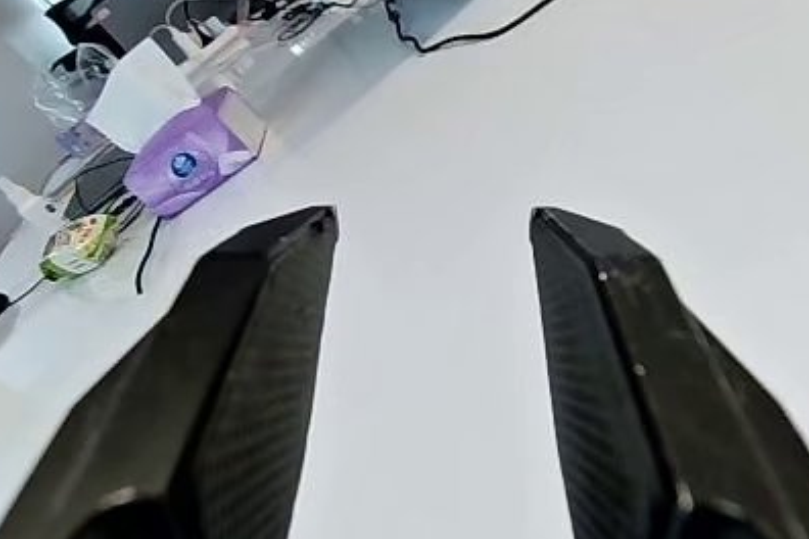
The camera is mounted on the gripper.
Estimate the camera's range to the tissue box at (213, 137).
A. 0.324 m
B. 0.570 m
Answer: B
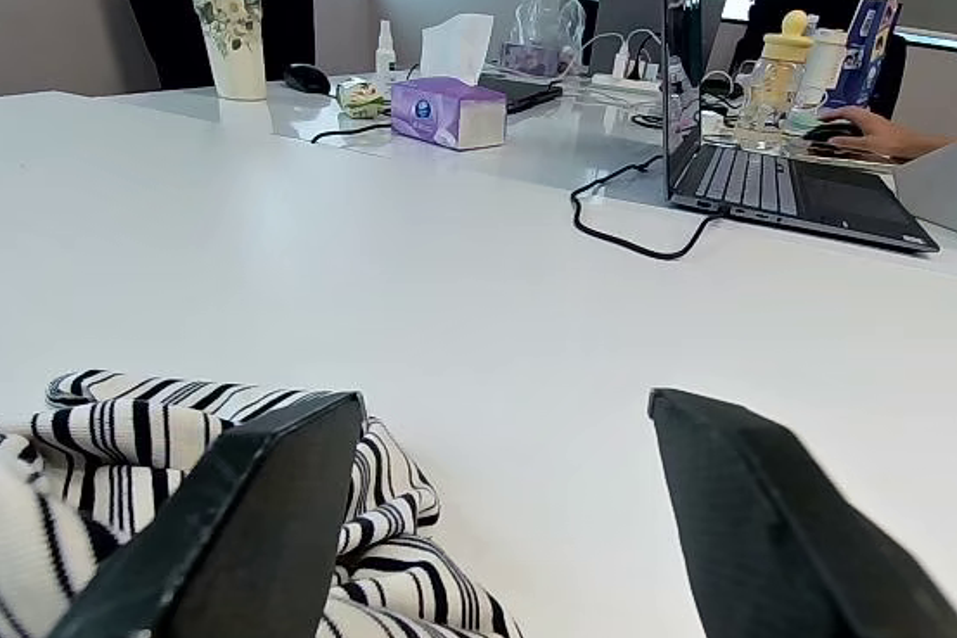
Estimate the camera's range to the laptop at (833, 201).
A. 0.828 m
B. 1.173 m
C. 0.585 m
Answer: C
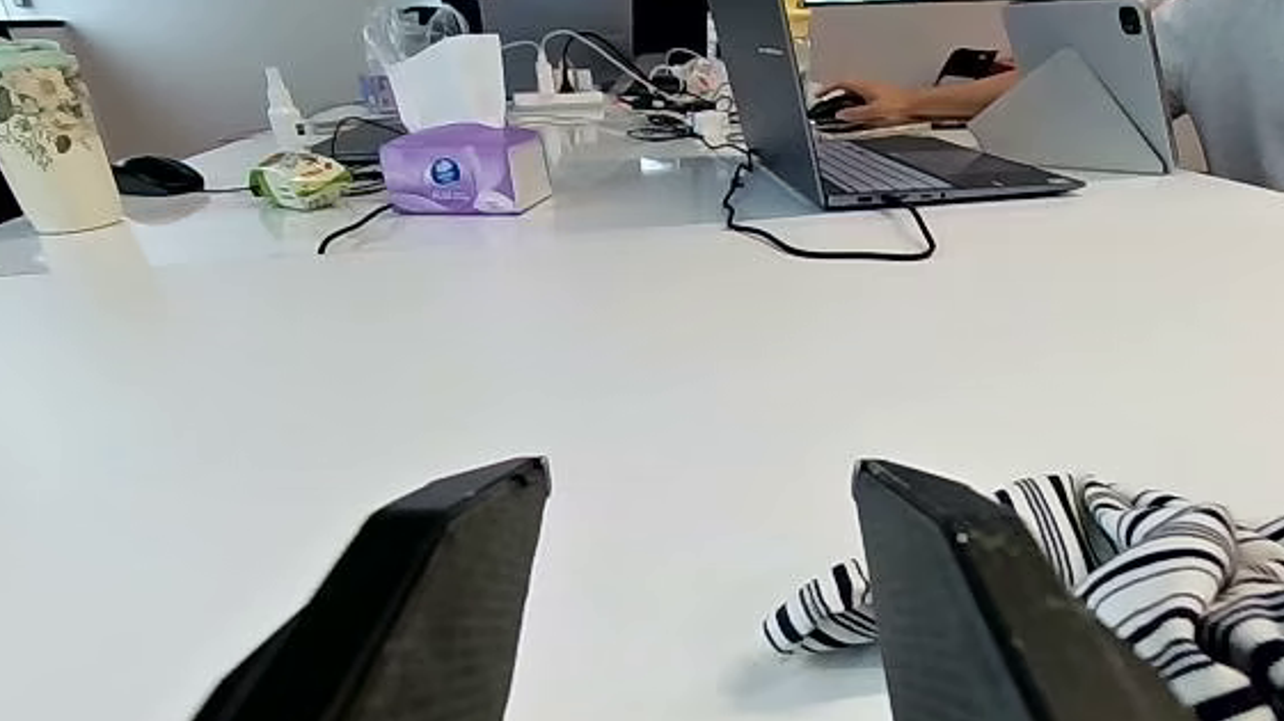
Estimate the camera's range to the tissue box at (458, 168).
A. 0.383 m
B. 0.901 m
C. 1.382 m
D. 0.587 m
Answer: D
